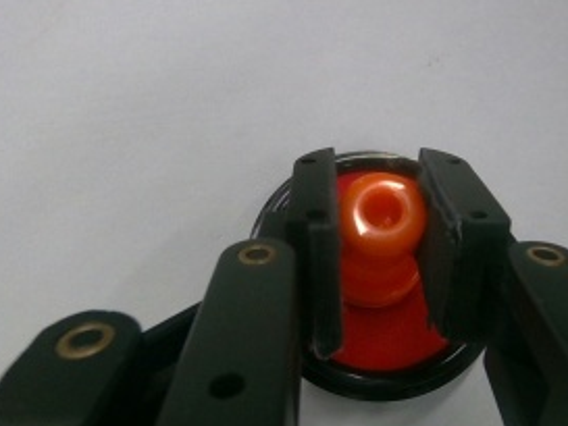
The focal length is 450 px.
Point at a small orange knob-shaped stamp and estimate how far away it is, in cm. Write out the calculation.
Location: (379, 204)
Edges: (382, 173), (382, 306)
Size in the image = 306 − 173 = 133 px
Real size ≈ 3.0 cm
Depth = focal length × real size / size in the image = 450 × 3.0 / 133 = 10.2 cm
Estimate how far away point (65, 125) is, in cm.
14.0
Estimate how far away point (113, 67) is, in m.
0.150
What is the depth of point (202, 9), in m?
0.162
